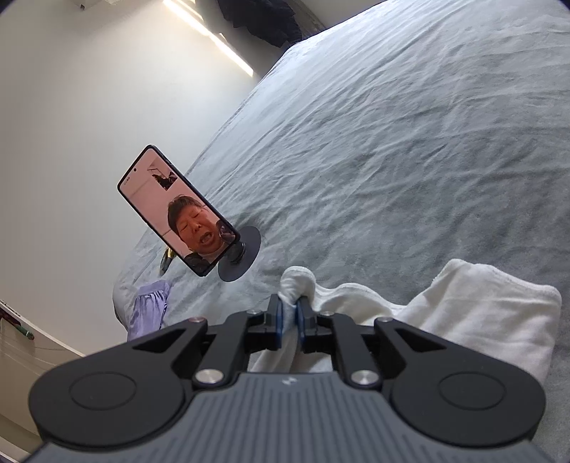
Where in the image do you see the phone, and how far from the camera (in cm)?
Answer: [178, 214], 30.0 cm
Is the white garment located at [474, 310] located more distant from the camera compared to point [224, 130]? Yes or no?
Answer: No.
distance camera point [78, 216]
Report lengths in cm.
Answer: 114.7
